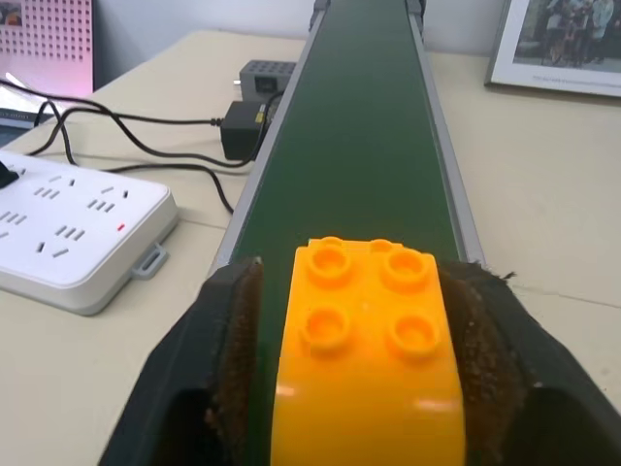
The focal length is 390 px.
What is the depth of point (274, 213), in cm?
15.6
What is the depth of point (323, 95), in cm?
24.0
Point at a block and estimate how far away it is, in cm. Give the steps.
Location: (368, 354)
Endpoints: (280, 351), (453, 351)
Span in pixels = 453 - 280 = 173 px
Real span ≈ 3.4 cm
Depth = focal length · real span / span in pixels = 390 · 3.4 / 173 = 7.7 cm
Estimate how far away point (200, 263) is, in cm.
23.3
